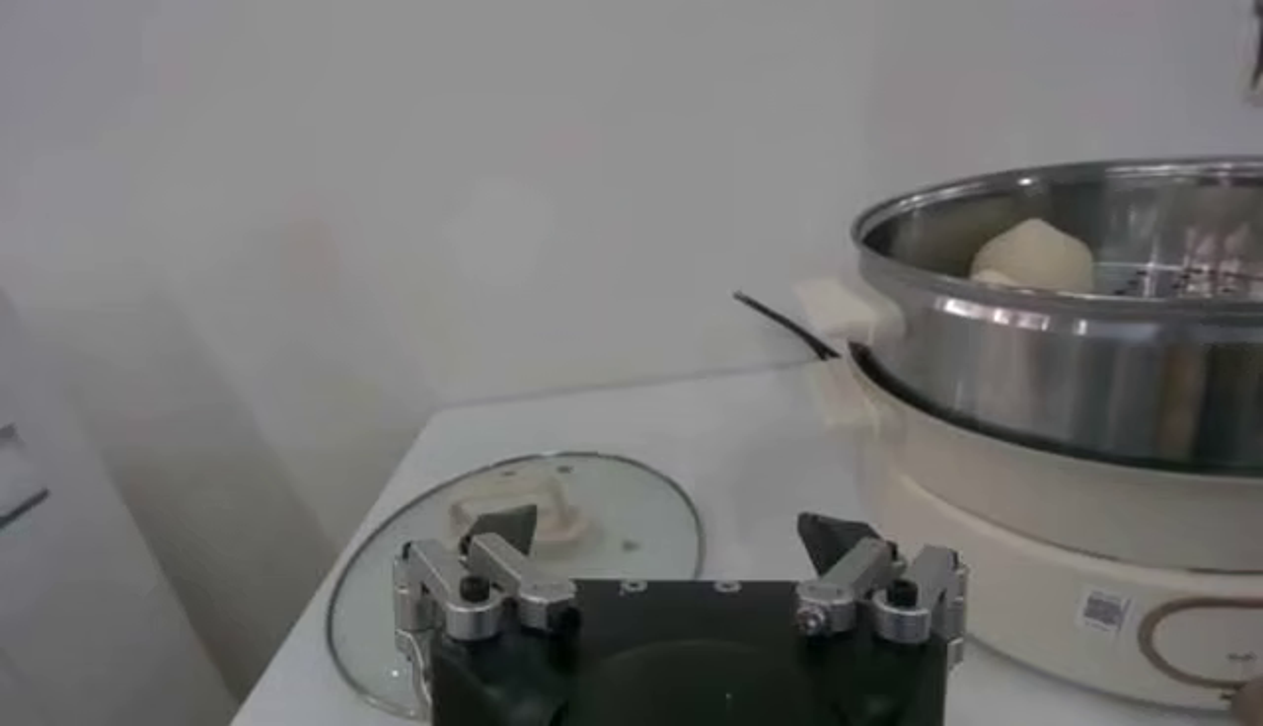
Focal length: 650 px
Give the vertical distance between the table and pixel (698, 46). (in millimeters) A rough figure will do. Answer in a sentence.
It's 329 mm up.

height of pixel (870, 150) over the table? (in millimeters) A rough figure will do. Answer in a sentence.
It's 216 mm up.

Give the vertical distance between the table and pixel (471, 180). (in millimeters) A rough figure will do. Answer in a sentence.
Its height is 244 mm.

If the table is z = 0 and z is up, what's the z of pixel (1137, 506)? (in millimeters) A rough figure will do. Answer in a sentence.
Its height is 128 mm.

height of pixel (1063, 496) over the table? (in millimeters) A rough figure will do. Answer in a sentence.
Its height is 125 mm.

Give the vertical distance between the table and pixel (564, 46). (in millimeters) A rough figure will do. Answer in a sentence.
Its height is 347 mm.

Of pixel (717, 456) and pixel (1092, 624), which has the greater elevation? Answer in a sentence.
It's pixel (1092, 624).

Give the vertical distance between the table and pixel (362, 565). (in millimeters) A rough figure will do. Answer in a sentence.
Its height is 0 mm.

